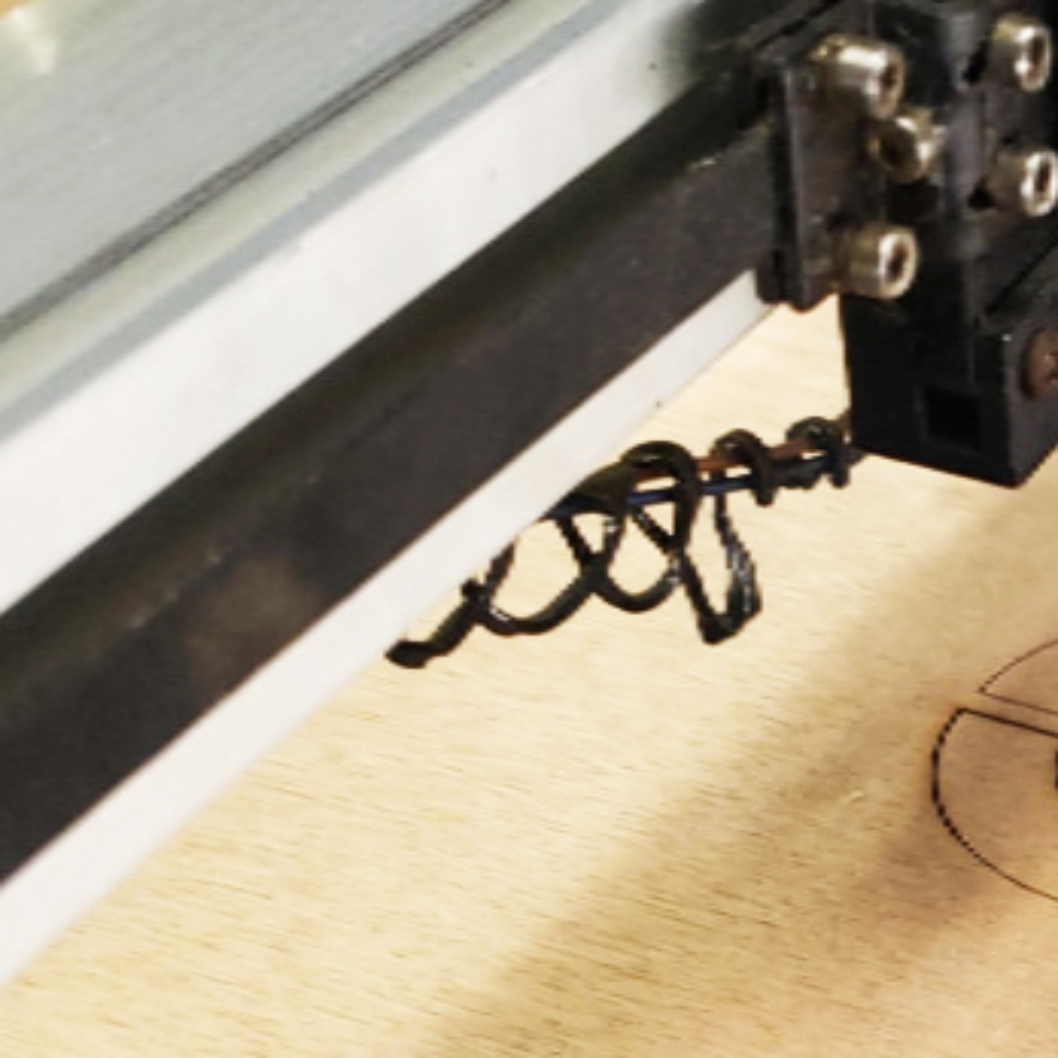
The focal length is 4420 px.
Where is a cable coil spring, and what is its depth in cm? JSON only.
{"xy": [667, 539], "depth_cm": 43.4}
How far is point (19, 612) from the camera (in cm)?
32.2
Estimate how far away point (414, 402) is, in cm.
34.2
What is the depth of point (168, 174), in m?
0.343
